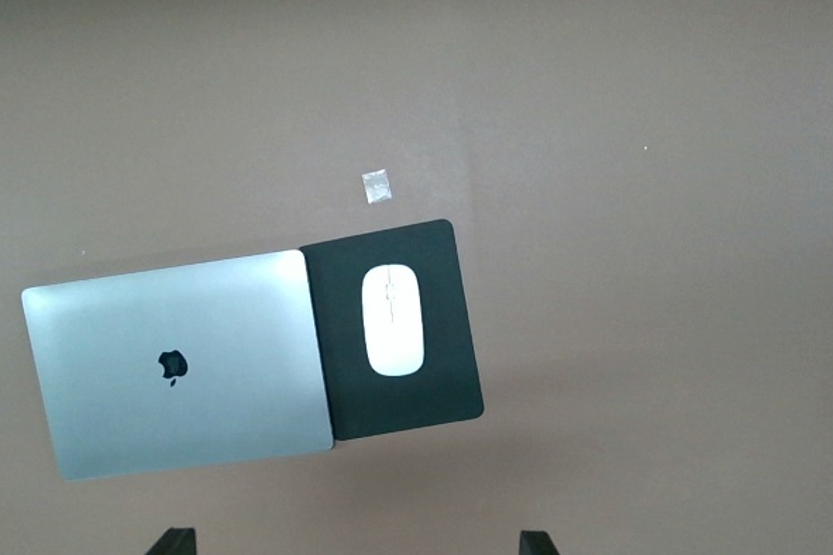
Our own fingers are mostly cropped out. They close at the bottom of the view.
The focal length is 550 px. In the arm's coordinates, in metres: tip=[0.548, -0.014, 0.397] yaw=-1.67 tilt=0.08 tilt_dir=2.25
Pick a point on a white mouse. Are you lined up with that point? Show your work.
White mouse: at (395, 320)
Spot straight below the gripper: (407, 340)
Offset right in the image ≈ -0.012 m
Offset up in the image ≈ 0.021 m
Image right, in the arm's axes = (cos(yaw), sin(yaw)) = (cos(-1.67), sin(-1.67)) = (-0.099, -0.995)
Image up, in the arm's axes = (-sin(yaw), cos(yaw)) = (0.995, -0.099)
Move = offset right × image right + offset up × image up = -0.012 × (-0.099, -0.995) + 0.021 × (0.995, -0.099) = (0.022, 0.010) m
Goal = tip + move = (0.548, -0.014) + (0.022, 0.010) = (0.570, -0.004) m
Length of the move = √(0.022² + 0.010²) = 0.024 m
Lined up (within 0.02 m)? 0.024 ≥ 0.02, so no
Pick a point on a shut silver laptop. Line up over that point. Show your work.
Shut silver laptop: at (179, 368)
Spot straight below the gripper: (407, 340)
Offset right in the image ≈ -0.234 m
Offset up in the image ≈ -0.024 m
Image right, in the arm's axes = (cos(yaw), sin(yaw)) = (cos(-1.67), sin(-1.67)) = (-0.099, -0.995)
Image up, in the arm's axes = (-sin(yaw), cos(yaw)) = (0.995, -0.099)
Move = offset right × image right + offset up × image up = -0.234 × (-0.099, -0.995) + (-0.024) × (0.995, -0.099) = (-0.001, 0.235) m
Goal = tip + move = (0.548, -0.014) + (-0.001, 0.235) = (0.547, 0.221) m
Length of the move = √((-0.001)² + 0.235²) = 0.235 m
Lined up before moving (within 0.02 m)? 0.235 ≥ 0.02, so no
